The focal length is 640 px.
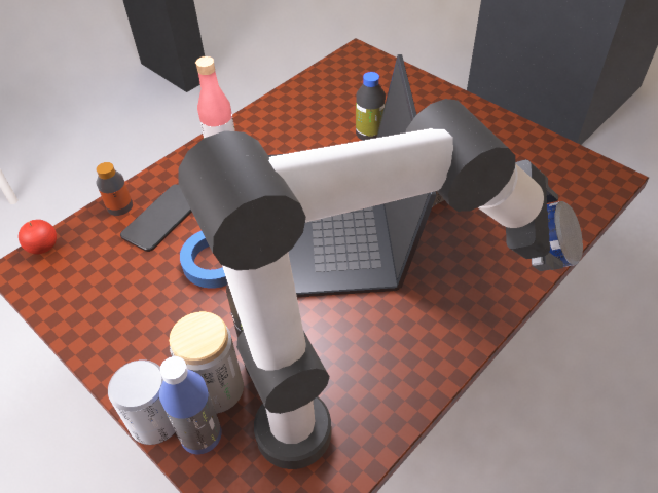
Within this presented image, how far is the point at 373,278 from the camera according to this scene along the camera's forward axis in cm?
104.9

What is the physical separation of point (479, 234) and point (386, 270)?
0.191 metres

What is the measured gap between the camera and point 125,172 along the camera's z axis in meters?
2.158

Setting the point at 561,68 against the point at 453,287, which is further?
the point at 561,68

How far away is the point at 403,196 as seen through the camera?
23.78 inches

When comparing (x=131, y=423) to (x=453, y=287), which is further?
(x=453, y=287)

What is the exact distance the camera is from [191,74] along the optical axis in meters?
2.409

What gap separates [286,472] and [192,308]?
31.7 cm

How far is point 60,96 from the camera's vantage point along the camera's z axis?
245.2 cm

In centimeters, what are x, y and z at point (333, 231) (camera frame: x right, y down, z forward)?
(0.8, -2.6, 111.9)

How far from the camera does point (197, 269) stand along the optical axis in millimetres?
1056

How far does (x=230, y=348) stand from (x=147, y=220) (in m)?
0.417

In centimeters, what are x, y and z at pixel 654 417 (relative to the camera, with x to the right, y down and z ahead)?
(78.2, 41.1, 153.2)

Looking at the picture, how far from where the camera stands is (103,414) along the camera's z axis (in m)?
1.578

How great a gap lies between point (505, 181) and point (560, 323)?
1.184 m

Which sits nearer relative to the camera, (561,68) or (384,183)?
(384,183)

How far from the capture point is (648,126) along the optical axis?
2.234 m
